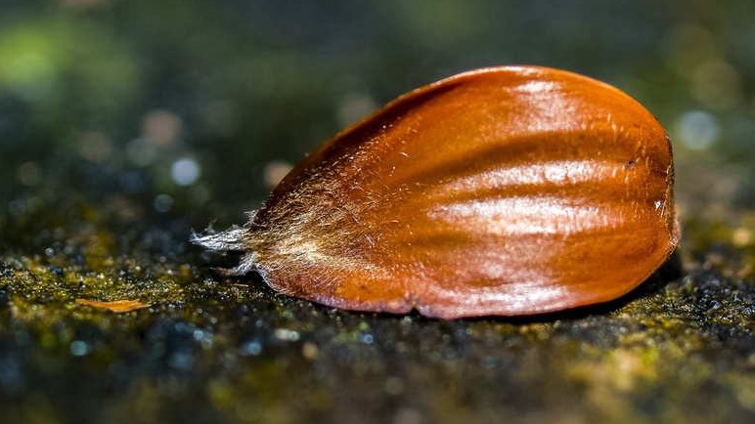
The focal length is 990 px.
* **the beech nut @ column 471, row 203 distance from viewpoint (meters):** 0.032
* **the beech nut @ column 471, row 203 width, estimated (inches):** 0.3
